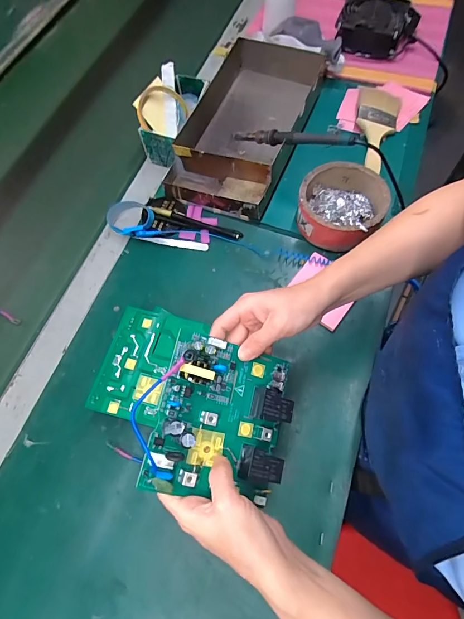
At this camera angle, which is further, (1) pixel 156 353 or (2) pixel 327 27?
(2) pixel 327 27

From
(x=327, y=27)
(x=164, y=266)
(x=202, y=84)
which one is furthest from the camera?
(x=327, y=27)

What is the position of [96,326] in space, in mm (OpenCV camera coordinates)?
(-188, 24, 501)

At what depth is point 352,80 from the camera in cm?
68.6

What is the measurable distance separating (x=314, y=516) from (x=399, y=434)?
8.20 inches

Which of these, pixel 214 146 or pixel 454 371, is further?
pixel 214 146

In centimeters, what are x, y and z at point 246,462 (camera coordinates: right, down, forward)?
(1.2, 13.4, 31.6)

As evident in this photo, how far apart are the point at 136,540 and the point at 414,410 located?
1.091 feet

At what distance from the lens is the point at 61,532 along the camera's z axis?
0.40 metres

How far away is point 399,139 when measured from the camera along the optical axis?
61.6 cm

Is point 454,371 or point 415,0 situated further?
point 415,0

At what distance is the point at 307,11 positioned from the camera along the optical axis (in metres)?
0.79

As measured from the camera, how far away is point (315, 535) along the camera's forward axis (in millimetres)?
390

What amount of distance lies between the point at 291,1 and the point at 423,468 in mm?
838

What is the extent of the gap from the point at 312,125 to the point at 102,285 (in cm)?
50.1

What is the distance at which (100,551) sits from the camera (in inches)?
15.41

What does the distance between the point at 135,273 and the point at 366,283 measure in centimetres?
33.3

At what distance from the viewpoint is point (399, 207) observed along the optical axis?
0.56 metres

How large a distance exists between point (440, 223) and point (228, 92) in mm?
507

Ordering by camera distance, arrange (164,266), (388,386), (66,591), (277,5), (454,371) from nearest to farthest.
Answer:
(454,371) → (388,386) → (66,591) → (164,266) → (277,5)

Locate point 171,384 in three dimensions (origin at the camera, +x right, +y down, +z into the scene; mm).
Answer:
(-51, 63, 302)

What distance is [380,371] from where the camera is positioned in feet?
1.02

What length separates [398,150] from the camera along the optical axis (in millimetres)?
616
